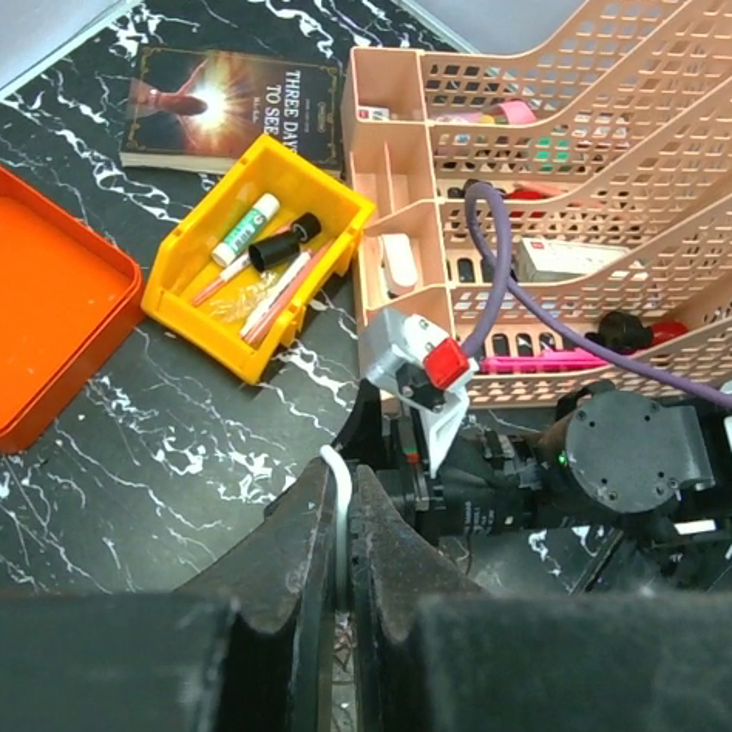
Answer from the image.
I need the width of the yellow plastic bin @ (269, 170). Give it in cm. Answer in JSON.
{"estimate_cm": 12.1}

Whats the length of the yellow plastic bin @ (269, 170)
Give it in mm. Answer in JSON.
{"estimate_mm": 185}

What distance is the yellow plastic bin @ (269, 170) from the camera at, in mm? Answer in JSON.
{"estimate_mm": 601}

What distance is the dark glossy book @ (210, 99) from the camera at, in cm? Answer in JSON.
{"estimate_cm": 66.5}

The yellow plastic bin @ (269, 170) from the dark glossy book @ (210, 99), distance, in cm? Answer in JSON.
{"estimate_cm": 13.0}

